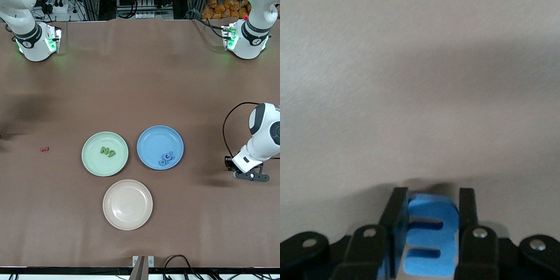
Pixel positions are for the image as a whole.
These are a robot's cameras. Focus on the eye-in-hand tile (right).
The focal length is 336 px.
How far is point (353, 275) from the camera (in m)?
0.09
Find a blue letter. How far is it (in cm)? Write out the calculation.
Position in the image: (429, 236)
Edge pixels: (428, 277), (436, 195)
Size in pixels = √((436 − 428)² + (277 − 195)²) = 82 px
True size ≈ 3.9 cm
Distance from the camera = focal length × true size ÷ size in pixels = 336 × 3.9 ÷ 82 = 16.0 cm
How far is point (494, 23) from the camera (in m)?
0.16
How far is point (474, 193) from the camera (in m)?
0.15
